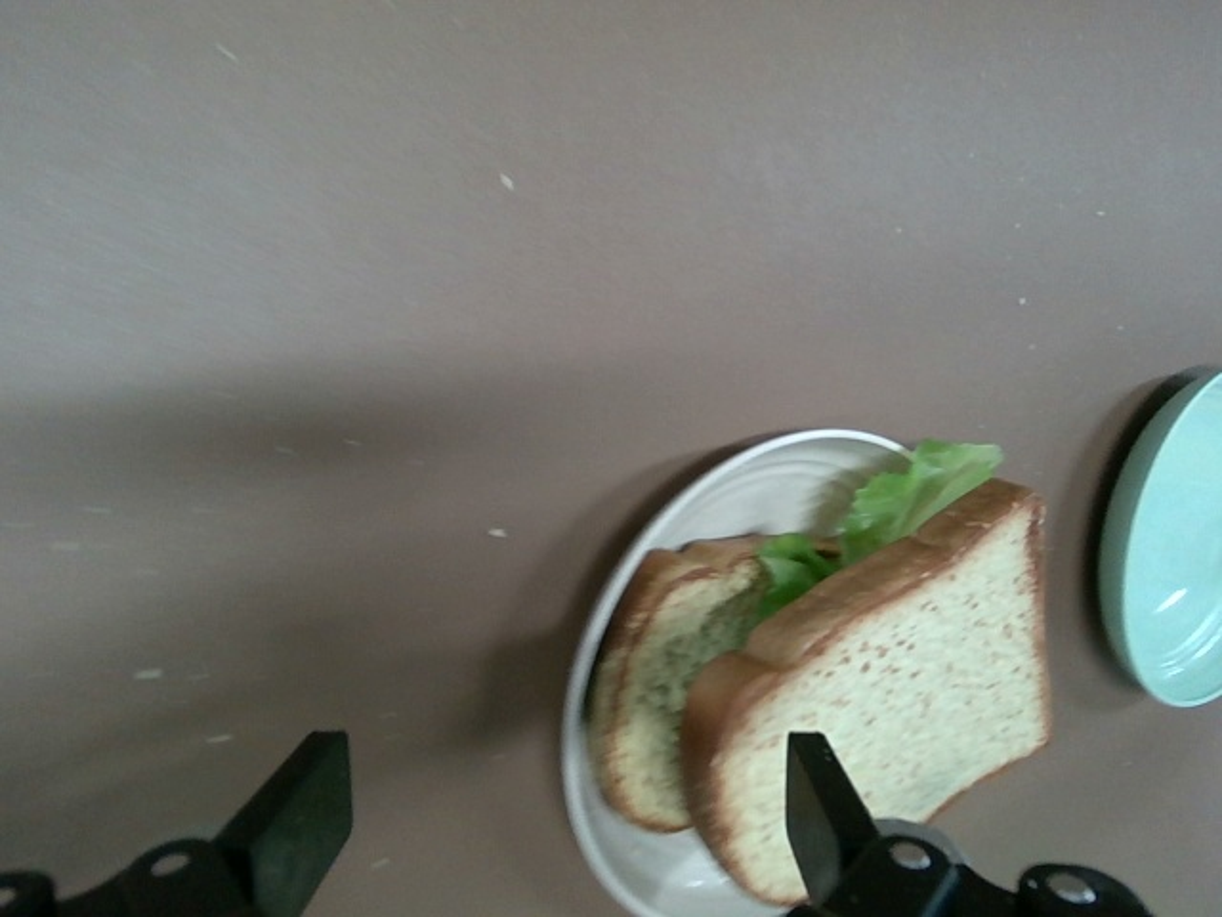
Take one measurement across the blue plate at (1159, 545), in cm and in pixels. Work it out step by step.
Physical span ≈ 16.9 cm
Edges: (1160, 407), (1160, 700)
Span in pixels = 700 − 407 = 293 px
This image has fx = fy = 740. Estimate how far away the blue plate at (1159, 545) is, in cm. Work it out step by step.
Distance = focal length × physical span / span in pixels = 740 × 16.9 / 293 = 42.7 cm
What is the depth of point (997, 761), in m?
0.28
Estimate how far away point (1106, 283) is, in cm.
37.7
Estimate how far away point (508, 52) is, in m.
0.22
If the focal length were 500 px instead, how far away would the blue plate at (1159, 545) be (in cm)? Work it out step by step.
Distance = focal length × physical span / span in pixels = 500 × 16.9 / 293 = 28.8 cm
